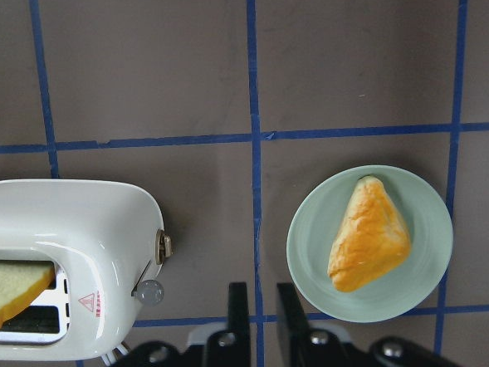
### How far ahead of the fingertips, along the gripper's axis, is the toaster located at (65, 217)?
16.8 cm

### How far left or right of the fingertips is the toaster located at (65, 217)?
15.5 cm left

